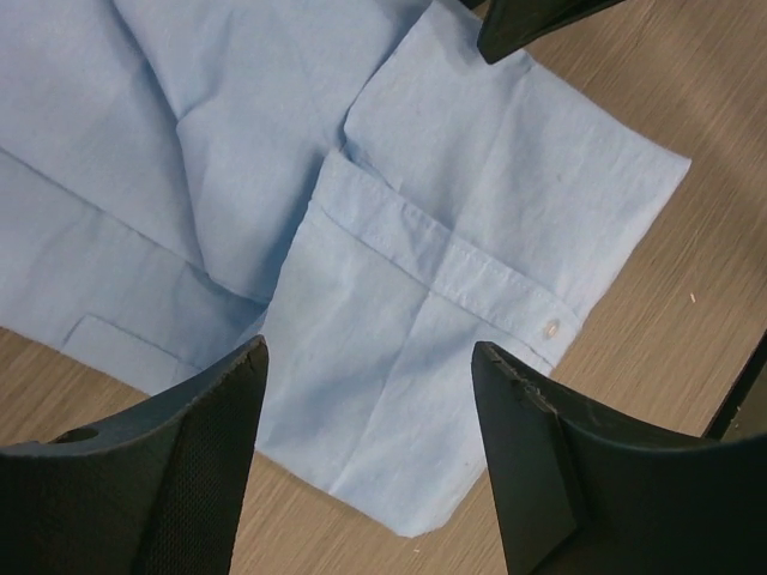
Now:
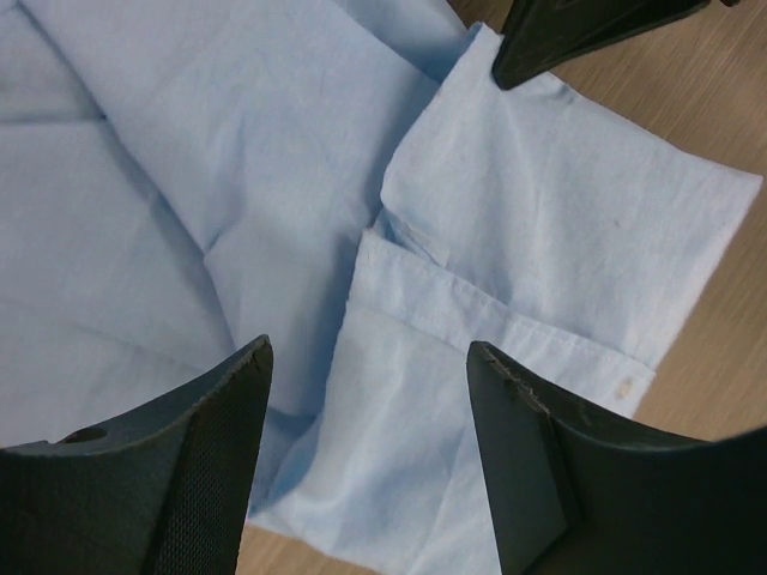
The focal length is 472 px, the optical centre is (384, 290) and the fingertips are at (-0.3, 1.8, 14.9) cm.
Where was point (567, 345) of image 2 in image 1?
[502, 277]
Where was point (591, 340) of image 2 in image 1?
[525, 276]
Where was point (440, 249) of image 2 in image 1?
[395, 175]
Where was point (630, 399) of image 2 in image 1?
[558, 343]
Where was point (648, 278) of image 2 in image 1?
[583, 231]
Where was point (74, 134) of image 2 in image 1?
out of view
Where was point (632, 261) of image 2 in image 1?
[570, 213]
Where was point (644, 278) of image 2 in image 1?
[579, 230]
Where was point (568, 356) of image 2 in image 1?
[502, 287]
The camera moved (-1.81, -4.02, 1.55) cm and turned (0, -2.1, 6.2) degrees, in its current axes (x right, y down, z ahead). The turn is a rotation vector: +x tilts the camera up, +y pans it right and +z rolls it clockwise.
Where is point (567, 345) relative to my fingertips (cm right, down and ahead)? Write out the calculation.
Same point in image 1: (502, 277)
Lens distortion: small
Without the rotation = (502, 277) rotated by (0, 2.1, -6.2) degrees = (518, 263)
Shift in y = 263 - 345 = -82 px
Pixels from centre = 263 - 290 = -27 px
Depth = (focal length * move down - pixels from centre * move ahead) / shift = (472 * (-4.02) - (-27) * 1.55) / (-82) = (-1897.44 - (-41.85)) / (-82) = -1855.59 / (-82) = 22.6 cm
Right of the camera = (x - centre x) * depth / focal length = (567 - 384) * 22.6 / 472 = 8.8 cm
Down from the camera = (y - centre y) * depth / focal length = (345 - 290) * 22.6 / 472 = 2.6 cm
Offset = (right, down, depth) - fingertips = (8.8, 2.6, 22.6) - (-0.3, 1.8, 14.9) = (9.1, 0.8, 7.7) cm
Is that point where the fingertips would close? no
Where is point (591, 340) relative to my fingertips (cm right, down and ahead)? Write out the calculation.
Same point in image 1: (525, 276)
Lens distortion: small
Without the rotation = (525, 276) rotated by (0, 2.1, -6.2) degrees = (542, 260)
Shift in y = 260 - 340 = -80 px
Pixels from centre = 260 - 290 = -30 px
Depth = (focal length * move down - pixels from centre * move ahead) / shift = (472 * (-4.02) - (-30) * 1.55) / (-80) = (-1897.44 - (-46.5)) / (-80) = -1850.94 / (-80) = 23.1 cm
Right of the camera = (x - centre x) * depth / focal length = (591 - 384) * 23.1 / 472 = 10.1 cm
Down from the camera = (y - centre y) * depth / focal length = (340 - 290) * 23.1 / 472 = 2.4 cm
Offset = (right, down, depth) - fingertips = (10.1, 2.4, 23.1) - (-0.3, 1.8, 14.9) = (10.4, 0.6, 8.2) cm
Is that point where the fingertips would close? no
